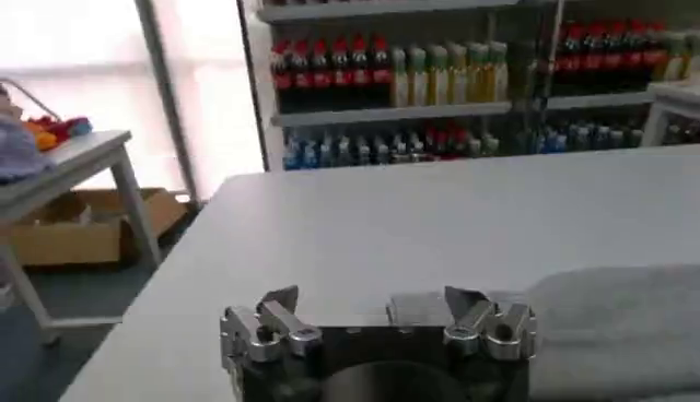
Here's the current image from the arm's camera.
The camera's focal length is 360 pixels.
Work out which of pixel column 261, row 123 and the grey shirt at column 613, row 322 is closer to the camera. The grey shirt at column 613, row 322.
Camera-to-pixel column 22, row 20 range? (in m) 1.78 meters.
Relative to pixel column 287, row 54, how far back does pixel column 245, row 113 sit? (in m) 0.67 meters.
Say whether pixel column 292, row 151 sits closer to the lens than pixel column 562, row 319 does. No.
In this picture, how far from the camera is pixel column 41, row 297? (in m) 1.60 meters.
